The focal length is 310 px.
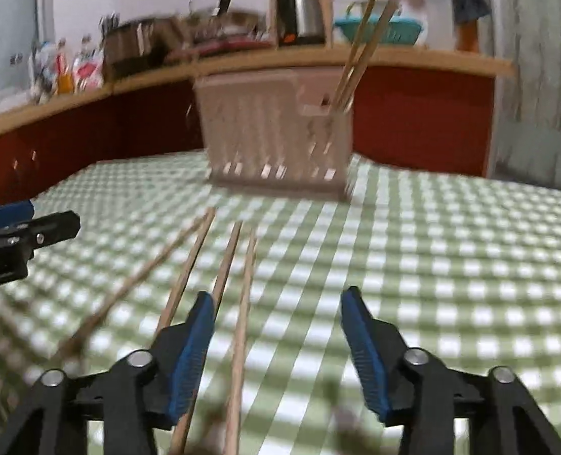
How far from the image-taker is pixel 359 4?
80.2 cm

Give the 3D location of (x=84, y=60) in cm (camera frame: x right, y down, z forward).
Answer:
(-82.3, -70.1, 97.4)

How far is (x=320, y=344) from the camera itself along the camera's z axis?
0.18 meters

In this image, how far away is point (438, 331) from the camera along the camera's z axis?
18.0 cm

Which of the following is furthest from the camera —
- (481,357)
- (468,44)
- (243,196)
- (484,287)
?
(468,44)

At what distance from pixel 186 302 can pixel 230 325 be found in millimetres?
46

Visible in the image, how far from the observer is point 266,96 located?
12.30 inches

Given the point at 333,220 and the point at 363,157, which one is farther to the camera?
the point at 363,157

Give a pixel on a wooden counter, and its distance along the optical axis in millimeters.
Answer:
(427,57), 516 millimeters

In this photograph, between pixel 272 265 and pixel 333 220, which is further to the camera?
pixel 333 220

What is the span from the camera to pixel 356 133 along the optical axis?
0.68 metres

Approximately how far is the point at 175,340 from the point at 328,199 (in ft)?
0.95

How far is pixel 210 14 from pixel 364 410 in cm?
104.0

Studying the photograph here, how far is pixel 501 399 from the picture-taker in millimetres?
57

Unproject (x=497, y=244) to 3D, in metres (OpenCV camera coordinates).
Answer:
(0.214, 0.018, 0.251)

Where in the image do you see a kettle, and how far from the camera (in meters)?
(305, 11), 0.713 meters

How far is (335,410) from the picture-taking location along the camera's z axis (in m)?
0.14

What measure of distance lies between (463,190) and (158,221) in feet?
1.27

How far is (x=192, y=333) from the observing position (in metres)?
0.10
